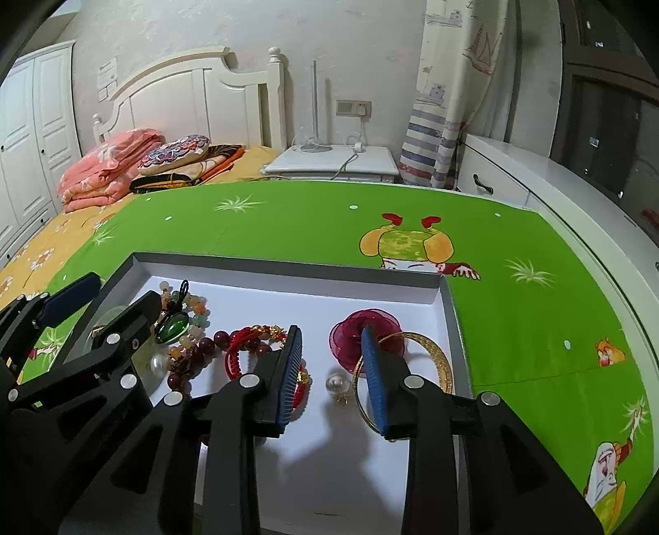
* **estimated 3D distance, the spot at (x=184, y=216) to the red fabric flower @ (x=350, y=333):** 0.30 meters
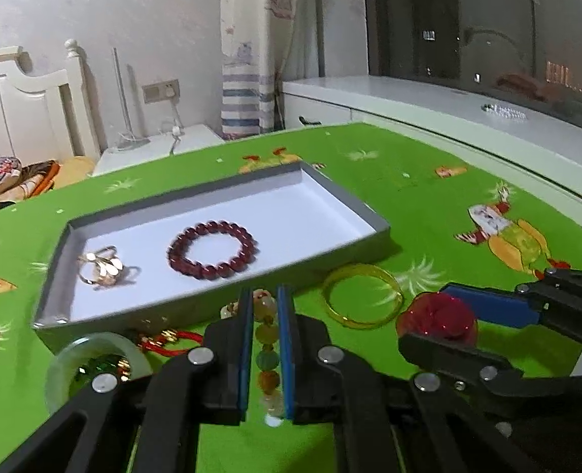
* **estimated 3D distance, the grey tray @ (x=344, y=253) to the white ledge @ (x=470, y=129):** 0.36 meters
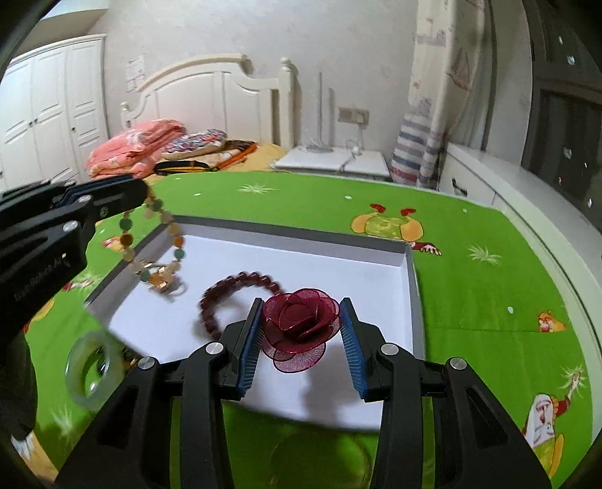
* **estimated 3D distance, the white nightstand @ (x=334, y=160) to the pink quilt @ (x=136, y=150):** 1.13 meters
